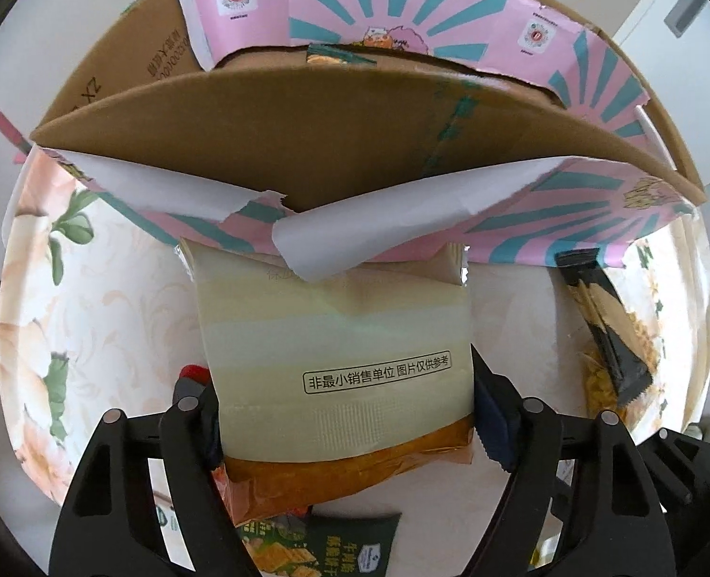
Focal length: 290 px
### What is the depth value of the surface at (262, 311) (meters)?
Around 0.077 m.

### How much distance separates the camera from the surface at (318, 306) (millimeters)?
Its depth is about 79 mm.

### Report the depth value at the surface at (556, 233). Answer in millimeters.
I'd say 120 mm.

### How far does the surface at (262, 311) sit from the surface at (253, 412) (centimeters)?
Estimated: 2.8 cm.

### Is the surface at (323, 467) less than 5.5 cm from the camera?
No

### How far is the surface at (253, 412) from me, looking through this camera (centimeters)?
Its depth is about 7.1 cm.

